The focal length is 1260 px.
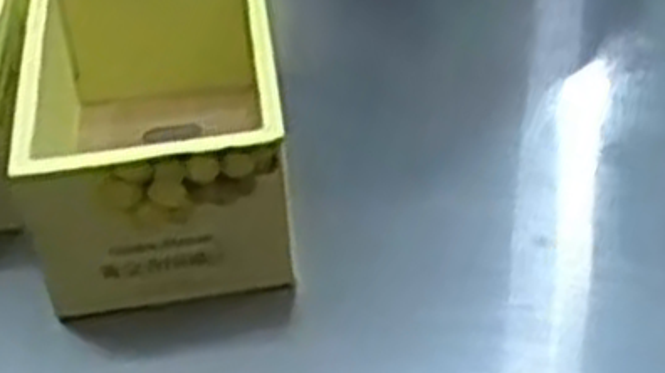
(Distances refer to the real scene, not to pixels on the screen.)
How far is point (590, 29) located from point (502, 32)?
0.337ft

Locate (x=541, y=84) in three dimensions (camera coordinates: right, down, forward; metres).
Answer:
(0.254, -0.124, 1.519)

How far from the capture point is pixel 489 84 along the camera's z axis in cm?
149.6

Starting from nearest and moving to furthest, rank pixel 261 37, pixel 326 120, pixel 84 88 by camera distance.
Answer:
pixel 261 37
pixel 84 88
pixel 326 120

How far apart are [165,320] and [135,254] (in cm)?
5.9

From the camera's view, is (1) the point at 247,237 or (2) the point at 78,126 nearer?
(1) the point at 247,237

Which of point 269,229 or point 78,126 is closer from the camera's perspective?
point 269,229

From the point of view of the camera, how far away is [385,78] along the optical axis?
149.9cm

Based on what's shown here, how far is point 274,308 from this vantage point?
29.94 inches

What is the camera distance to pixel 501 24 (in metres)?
1.48

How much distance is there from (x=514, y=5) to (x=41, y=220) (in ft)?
2.86

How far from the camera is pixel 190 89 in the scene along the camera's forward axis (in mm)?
898

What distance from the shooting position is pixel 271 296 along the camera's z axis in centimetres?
75.2

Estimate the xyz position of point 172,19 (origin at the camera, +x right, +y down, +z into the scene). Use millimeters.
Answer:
(-109, -115, 879)

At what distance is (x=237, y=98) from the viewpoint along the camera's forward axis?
889 mm

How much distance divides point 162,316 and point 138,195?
9.7 centimetres

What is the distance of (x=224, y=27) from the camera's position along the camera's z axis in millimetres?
875

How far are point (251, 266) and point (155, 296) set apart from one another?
0.06 metres

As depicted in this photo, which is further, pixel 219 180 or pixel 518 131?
pixel 518 131

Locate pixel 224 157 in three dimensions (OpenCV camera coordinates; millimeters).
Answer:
(-58, -16, 684)

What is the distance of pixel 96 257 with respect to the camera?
28.63 inches

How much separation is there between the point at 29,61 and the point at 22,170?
0.10 m

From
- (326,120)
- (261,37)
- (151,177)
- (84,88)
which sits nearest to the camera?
(151,177)
